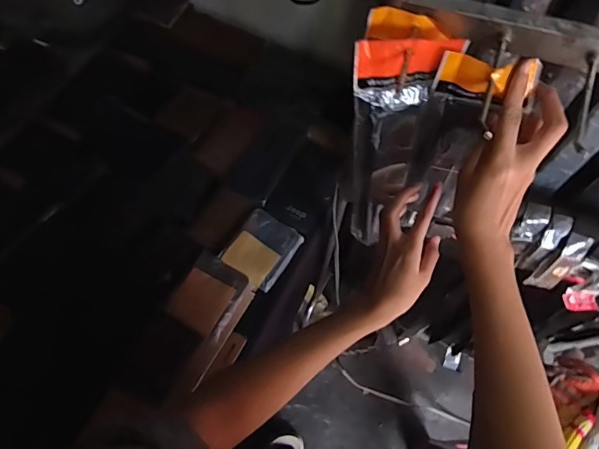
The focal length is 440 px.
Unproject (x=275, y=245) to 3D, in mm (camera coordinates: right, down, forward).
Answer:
(-43, 36, 783)

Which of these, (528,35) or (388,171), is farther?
(388,171)

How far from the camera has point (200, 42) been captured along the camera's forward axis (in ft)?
3.519

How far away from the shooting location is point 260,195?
83.2 cm

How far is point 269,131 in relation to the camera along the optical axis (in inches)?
34.51

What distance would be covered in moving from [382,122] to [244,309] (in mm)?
446

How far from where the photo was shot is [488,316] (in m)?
0.361

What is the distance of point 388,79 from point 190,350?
0.522 meters

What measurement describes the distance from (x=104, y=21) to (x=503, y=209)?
67.0cm

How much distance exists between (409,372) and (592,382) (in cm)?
77.8

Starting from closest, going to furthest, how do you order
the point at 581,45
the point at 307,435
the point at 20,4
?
the point at 581,45 → the point at 20,4 → the point at 307,435

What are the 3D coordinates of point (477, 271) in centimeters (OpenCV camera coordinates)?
(15.1, 4.0, 37.1)

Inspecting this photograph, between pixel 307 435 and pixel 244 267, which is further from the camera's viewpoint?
pixel 307 435

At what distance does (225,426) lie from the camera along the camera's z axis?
0.398 metres

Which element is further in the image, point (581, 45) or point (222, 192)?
point (222, 192)

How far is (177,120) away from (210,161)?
10.0cm

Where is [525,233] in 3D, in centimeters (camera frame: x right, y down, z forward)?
(30.8, 1.2, 59.4)

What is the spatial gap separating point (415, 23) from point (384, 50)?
0.036 meters

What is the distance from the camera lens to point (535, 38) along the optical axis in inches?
13.69

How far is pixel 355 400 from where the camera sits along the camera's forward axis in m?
1.305

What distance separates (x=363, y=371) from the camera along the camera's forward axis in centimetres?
137.9

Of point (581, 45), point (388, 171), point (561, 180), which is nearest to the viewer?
point (581, 45)

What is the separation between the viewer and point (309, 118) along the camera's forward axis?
89.6cm
